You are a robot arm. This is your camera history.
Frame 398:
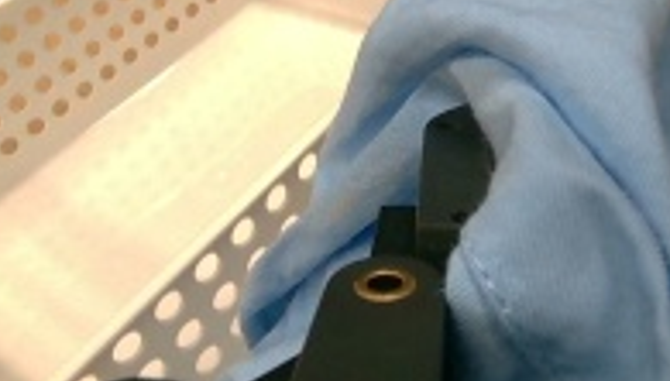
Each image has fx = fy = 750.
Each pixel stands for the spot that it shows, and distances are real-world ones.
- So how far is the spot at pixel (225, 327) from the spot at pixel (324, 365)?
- About 18.3 cm, straight-line.
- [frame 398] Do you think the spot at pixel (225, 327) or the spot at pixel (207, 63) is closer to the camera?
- Looks like the spot at pixel (225, 327).
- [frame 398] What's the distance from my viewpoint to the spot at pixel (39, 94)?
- Roughly 38.5 cm from the viewpoint.
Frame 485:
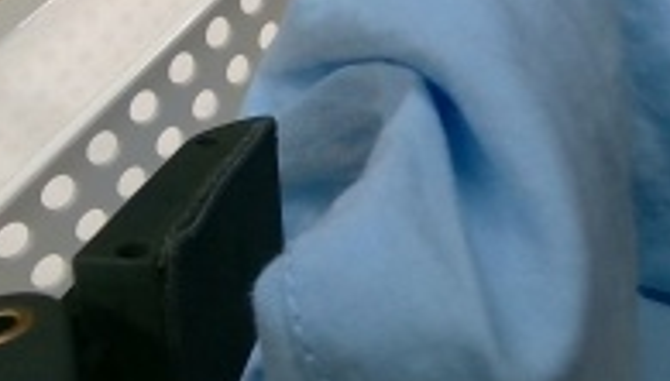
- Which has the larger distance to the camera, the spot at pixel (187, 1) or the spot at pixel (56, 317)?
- The spot at pixel (187, 1) is deeper.
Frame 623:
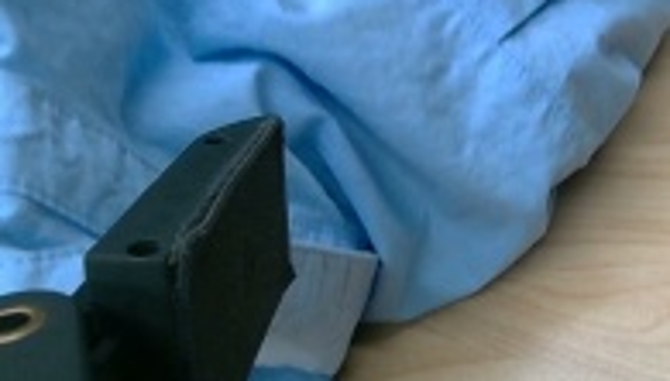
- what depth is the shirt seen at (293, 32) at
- About 18.6 cm.
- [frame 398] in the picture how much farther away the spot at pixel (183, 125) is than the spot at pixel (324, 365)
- The gap is 32.6 cm.
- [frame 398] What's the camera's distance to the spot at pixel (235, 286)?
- It's roughly 23.8 cm from the lens.
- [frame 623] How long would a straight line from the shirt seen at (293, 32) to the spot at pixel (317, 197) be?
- Around 4.4 cm.
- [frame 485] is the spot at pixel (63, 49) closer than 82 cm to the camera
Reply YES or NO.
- YES.
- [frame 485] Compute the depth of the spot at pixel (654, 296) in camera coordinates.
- Estimated at 11.1 cm.
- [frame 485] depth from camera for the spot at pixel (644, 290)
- I'd say 11.2 cm.
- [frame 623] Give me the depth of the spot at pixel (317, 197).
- 20.0 cm.
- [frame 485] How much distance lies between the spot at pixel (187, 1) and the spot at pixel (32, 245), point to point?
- Approximately 18.6 cm.
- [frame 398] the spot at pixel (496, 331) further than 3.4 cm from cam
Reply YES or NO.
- YES.
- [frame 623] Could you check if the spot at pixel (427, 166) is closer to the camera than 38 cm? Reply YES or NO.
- YES.
